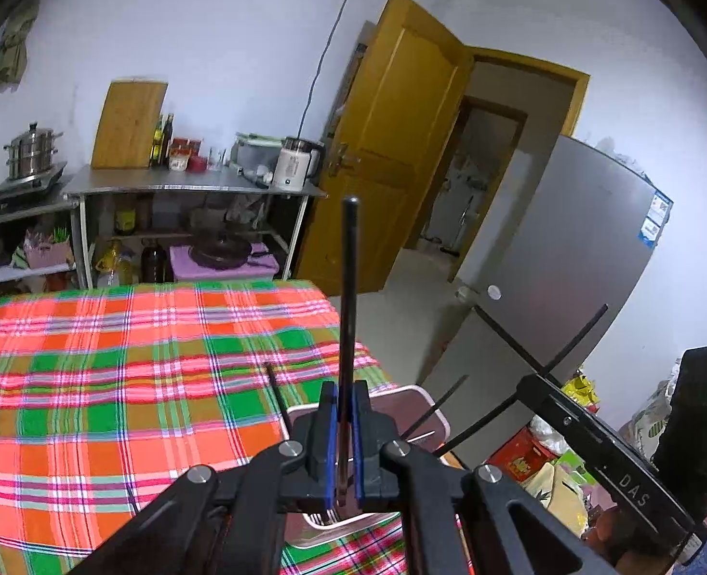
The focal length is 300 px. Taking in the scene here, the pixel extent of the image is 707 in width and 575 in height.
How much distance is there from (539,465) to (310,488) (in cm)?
138.4

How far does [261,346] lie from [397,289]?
2.047m

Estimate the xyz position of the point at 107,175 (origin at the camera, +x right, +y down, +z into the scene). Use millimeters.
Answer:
(-1011, -502, 856)

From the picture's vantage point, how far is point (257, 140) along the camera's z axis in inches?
48.00

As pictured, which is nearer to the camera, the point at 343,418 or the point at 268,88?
the point at 343,418

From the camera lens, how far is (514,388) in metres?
0.952

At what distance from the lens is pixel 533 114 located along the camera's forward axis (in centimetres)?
206.6

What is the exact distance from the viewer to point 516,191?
2379 mm

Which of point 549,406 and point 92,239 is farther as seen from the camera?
point 92,239

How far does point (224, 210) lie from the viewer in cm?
141.5

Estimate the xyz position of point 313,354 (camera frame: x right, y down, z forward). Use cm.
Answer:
(-6.3, 10.6, 45.8)

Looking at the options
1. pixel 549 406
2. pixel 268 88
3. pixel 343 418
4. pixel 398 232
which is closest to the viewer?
pixel 343 418

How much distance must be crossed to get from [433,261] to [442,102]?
2.113 metres

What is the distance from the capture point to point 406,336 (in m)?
1.894

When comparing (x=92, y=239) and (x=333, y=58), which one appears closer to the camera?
(x=92, y=239)

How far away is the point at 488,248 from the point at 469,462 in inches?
83.86

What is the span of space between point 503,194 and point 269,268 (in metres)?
2.289

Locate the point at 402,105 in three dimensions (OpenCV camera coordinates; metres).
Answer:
(0.273, -1.001, 1.398)

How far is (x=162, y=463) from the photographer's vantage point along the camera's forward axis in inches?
8.98

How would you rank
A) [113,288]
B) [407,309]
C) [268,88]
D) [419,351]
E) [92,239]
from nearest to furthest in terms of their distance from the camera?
[113,288]
[92,239]
[268,88]
[419,351]
[407,309]

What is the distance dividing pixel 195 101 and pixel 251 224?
0.758m

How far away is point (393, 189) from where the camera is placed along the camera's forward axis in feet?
5.746

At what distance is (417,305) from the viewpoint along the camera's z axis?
2.322 meters
